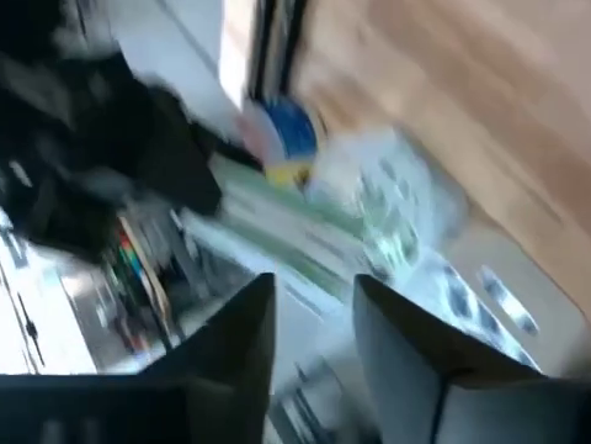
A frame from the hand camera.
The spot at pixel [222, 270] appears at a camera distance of 3.65 m.
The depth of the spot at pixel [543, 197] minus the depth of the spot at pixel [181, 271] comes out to -3.20 m.
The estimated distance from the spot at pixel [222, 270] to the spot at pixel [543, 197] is 3.47 m.
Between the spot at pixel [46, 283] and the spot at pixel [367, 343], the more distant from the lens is the spot at pixel [46, 283].
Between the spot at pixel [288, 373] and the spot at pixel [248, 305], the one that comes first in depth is the spot at pixel [248, 305].
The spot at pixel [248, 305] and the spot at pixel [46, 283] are 4.43 m apart.
